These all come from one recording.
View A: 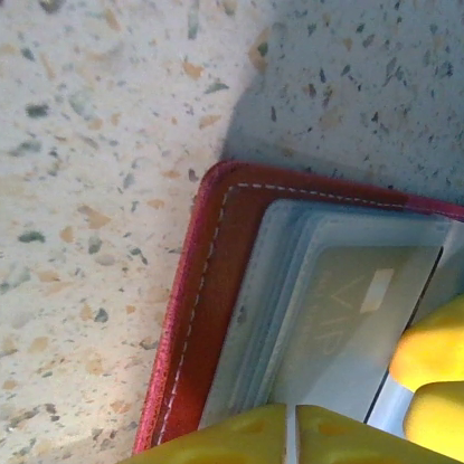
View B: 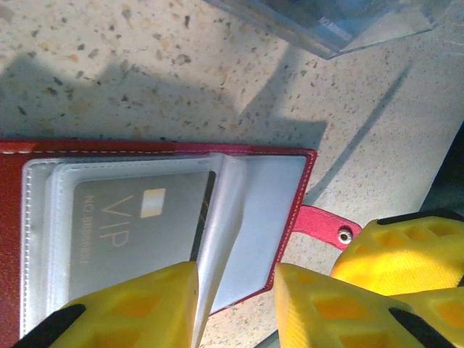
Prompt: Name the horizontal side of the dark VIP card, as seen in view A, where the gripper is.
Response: Left.

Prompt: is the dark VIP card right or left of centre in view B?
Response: Left.

